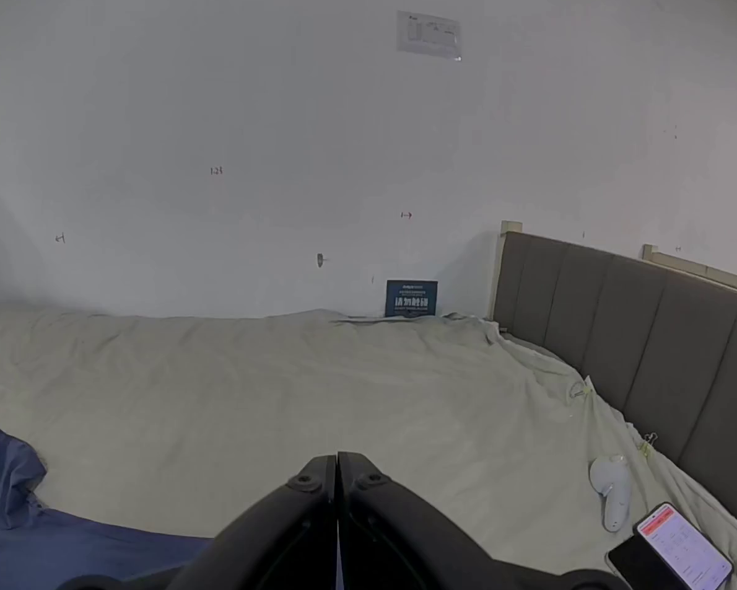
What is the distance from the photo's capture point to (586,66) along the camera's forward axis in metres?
1.061

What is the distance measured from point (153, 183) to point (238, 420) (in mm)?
873

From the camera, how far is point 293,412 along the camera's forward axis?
568mm

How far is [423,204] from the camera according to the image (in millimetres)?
1125

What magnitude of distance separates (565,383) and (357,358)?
18.10 inches

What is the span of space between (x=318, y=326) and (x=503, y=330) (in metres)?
0.548

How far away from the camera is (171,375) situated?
645 millimetres

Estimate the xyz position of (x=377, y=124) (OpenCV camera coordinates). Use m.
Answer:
(0.034, -0.541, 1.038)

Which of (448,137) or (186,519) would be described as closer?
(186,519)

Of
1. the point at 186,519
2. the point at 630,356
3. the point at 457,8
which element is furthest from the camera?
the point at 457,8

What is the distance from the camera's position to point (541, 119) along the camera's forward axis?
1100mm

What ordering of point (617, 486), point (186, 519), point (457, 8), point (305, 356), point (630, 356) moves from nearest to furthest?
point (186, 519)
point (617, 486)
point (630, 356)
point (305, 356)
point (457, 8)

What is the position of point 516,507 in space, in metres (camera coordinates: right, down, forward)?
(0.196, 0.271, 0.377)

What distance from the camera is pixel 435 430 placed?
53.7cm

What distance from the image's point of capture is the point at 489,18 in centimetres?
97.7

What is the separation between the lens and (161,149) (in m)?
0.949

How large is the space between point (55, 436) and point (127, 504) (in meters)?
0.218

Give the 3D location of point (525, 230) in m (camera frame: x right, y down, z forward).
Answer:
(0.574, -0.234, 1.198)

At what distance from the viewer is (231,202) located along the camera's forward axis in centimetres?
103.3

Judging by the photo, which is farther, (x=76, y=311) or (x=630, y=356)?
(x=76, y=311)

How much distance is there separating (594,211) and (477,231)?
1.815ft

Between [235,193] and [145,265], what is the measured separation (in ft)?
1.312

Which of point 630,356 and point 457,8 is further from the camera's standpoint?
point 457,8
